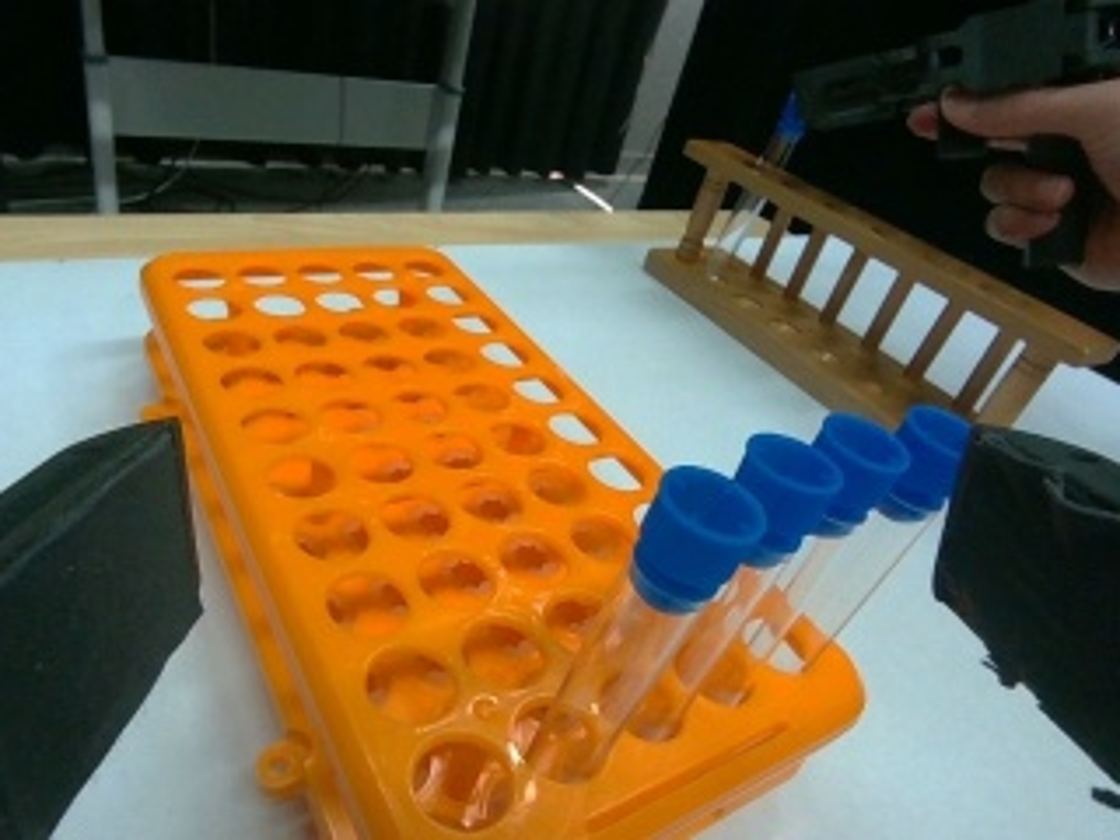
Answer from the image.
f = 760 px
Prompt: How wide is the wooden rack at 834,358, for grasping purposes?
Response: Somewhere near 0.089 meters.

Prompt: The blue-capped tube at 701,530 is how far from the camera?
Response: I'd say 0.106 meters.

Prompt: Looking at this photo, what's the depth of the wooden rack at 834,358?
Response: Maybe 0.415 meters.

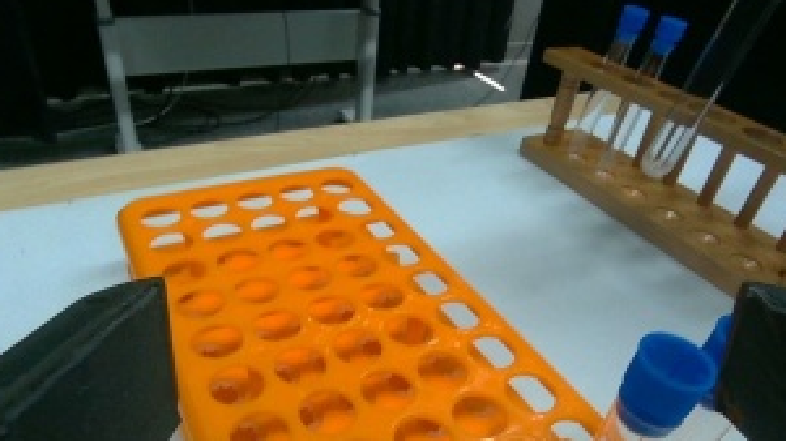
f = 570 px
Prompt: The blue cap at 669,371 is how far from the camera?
Response: I'd say 0.117 meters.

Prompt: Looking at this photo, what's the depth of the wooden rack at 703,233?
Response: Maybe 0.370 meters.

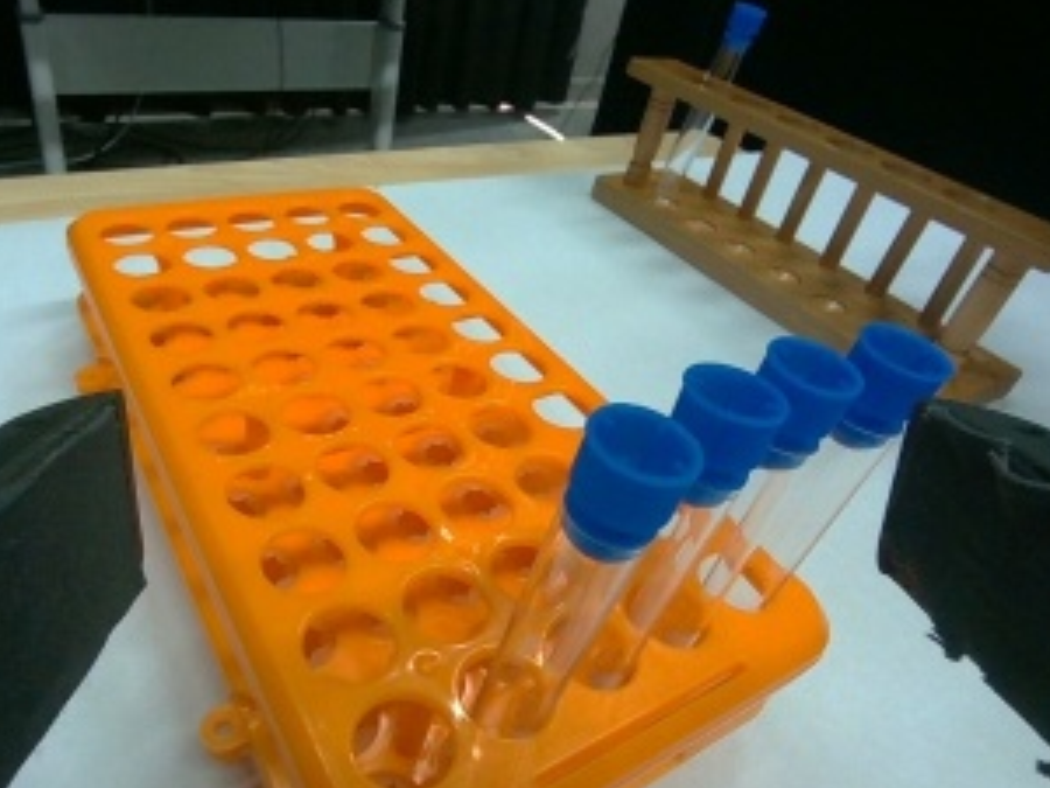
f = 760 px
Prompt: The blue cap at 635,467 is how far from the camera?
Response: I'd say 0.107 meters.

Prompt: Looking at this photo, what's the depth of the orange rack at 358,408?
Response: Maybe 0.207 meters.

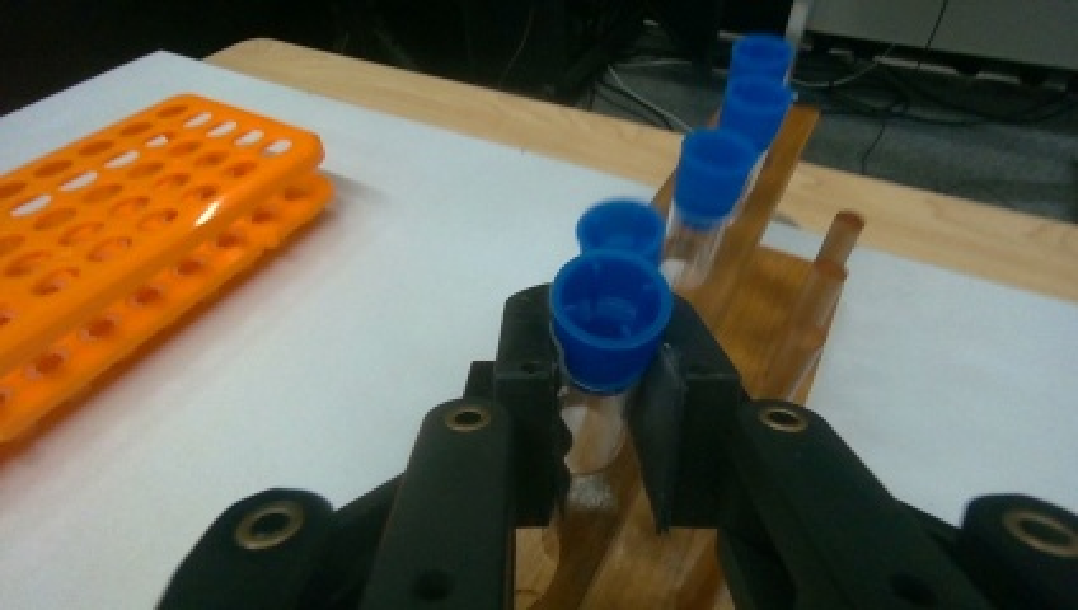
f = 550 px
Prompt: The orange rack is how far from the camera?
Response: I'd say 0.253 meters.

Prompt: Looking at this photo, what's the depth of the blue-capped tube at 720,156?
Response: Maybe 0.125 meters.

